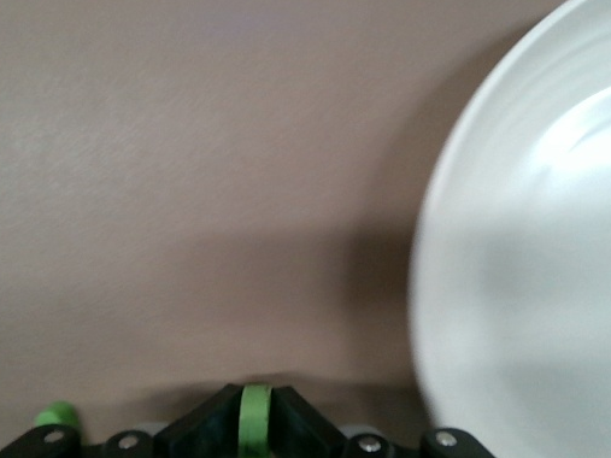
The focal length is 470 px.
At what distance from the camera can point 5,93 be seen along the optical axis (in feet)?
0.497

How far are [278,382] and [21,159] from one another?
115 millimetres

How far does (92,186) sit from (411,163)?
0.107 metres

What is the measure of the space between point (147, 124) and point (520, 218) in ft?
0.418

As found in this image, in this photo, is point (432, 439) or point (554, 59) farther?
point (554, 59)

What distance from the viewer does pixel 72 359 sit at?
157mm

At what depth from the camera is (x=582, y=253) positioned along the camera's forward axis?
0.518ft

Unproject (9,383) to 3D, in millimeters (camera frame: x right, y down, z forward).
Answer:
(-103, 54, 157)

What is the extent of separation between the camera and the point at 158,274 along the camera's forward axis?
0.515ft

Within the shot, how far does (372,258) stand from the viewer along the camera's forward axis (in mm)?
159

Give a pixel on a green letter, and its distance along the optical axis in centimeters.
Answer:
(254, 446), 13.5 centimeters

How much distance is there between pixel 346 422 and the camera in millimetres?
162

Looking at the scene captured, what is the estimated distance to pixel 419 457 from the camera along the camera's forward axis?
0.109m

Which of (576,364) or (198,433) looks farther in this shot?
(576,364)

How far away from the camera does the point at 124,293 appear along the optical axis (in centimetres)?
15.7

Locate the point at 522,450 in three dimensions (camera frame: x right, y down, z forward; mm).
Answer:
(74, 75, 158)

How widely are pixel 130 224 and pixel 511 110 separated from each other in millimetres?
128
